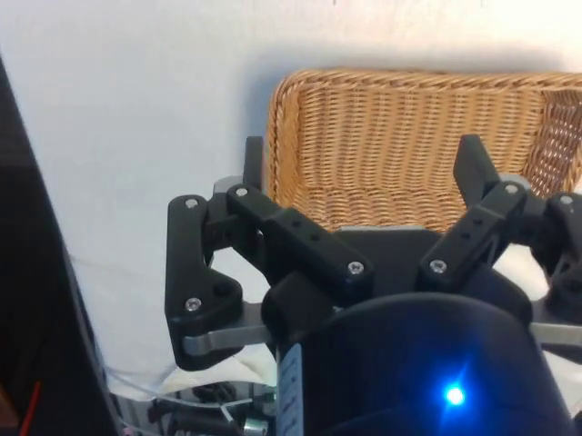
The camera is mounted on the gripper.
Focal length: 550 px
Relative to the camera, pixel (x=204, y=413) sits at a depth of 36 inches.
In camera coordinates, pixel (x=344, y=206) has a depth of 23 inches.
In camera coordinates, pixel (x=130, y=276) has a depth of 28 inches.
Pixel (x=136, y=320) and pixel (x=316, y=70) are 19 inches apart.
